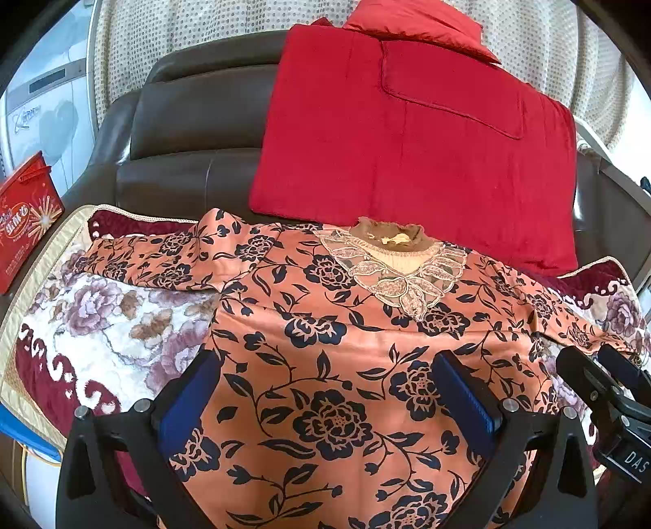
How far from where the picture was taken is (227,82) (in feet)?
1.421

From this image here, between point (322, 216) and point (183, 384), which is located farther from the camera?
point (322, 216)

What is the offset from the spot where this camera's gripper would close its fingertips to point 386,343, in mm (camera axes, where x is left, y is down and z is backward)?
(-60, 25, -92)

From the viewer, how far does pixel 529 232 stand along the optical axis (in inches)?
16.05

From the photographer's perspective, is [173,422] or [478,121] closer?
[173,422]

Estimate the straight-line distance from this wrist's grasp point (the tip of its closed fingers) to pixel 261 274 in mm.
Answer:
181

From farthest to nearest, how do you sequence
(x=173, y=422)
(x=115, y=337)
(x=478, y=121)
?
1. (x=478, y=121)
2. (x=115, y=337)
3. (x=173, y=422)

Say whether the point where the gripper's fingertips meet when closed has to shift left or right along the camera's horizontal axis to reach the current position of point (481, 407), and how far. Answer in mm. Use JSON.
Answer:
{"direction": "right", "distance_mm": 55}

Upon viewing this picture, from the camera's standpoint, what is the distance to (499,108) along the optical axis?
357 mm

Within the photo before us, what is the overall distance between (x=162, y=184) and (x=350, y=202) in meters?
0.471

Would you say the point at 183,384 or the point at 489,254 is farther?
the point at 489,254

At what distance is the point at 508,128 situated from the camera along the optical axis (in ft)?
1.202

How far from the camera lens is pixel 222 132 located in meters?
0.497

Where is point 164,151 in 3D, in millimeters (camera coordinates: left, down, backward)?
(433, -353, -528)

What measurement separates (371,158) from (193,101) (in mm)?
477

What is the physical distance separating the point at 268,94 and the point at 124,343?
1.815 ft

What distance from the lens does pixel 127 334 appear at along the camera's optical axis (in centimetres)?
21.4

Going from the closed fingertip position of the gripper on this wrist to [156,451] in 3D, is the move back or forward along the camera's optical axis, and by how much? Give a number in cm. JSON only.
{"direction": "back", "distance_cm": 8.7}

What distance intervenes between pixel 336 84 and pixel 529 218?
496 mm

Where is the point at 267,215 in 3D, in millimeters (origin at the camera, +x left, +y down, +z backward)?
(101, -119, -457)

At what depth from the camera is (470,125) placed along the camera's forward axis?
37.9 centimetres

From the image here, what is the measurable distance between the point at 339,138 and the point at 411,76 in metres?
0.228

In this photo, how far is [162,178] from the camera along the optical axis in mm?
507

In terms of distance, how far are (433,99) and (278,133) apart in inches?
12.70

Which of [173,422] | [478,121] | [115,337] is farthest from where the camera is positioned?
[478,121]

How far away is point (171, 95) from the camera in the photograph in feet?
1.463

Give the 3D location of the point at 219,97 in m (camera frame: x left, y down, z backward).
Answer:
(0.246, -0.438, -0.454)
